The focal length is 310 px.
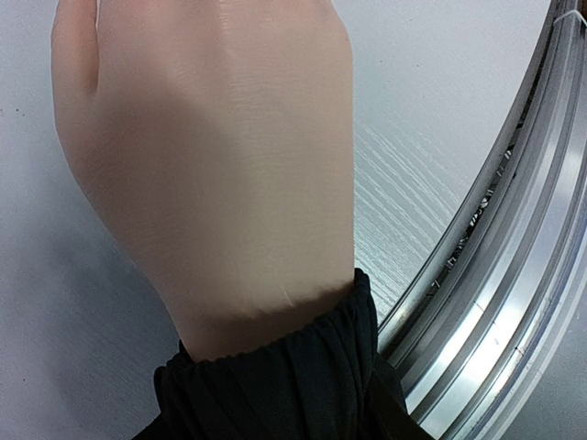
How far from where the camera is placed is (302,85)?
0.067m

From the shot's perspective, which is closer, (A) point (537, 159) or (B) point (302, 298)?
(B) point (302, 298)

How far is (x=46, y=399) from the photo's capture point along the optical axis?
9.7 cm

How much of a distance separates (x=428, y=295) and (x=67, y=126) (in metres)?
0.148

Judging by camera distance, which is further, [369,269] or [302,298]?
[369,269]

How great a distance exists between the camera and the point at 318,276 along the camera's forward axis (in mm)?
69

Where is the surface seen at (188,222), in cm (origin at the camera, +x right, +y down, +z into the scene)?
(-2.0, 0.2, 6.4)

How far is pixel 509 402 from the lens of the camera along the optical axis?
0.117 meters

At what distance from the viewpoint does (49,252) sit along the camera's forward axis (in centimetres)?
10.1

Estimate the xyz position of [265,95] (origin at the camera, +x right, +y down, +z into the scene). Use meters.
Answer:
(-0.004, -0.025, 0.064)

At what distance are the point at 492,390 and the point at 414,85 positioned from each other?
0.515 ft

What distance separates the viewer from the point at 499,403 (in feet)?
0.383

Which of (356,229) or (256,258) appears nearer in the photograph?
(256,258)

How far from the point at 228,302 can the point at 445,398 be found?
11.9 cm

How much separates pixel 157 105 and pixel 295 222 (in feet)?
0.130

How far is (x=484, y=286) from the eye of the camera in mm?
119

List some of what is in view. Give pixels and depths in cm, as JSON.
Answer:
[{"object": "sleeve", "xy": [274, 384], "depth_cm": 5.4}, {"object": "metal table rail", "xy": [514, 276], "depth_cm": 12.2}]

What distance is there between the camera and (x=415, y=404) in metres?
0.112
